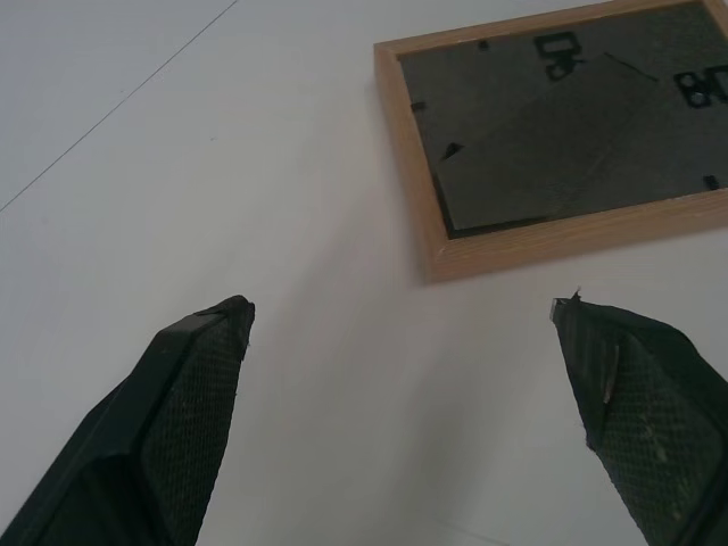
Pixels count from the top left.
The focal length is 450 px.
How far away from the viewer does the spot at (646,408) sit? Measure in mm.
69 millimeters.
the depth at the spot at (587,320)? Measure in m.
0.086 meters.
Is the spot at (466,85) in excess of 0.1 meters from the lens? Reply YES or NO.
YES.
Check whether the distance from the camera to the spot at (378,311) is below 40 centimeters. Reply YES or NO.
YES.
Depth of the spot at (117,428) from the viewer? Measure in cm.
5.9 centimeters.
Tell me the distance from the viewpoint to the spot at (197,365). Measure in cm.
7.3 centimeters.
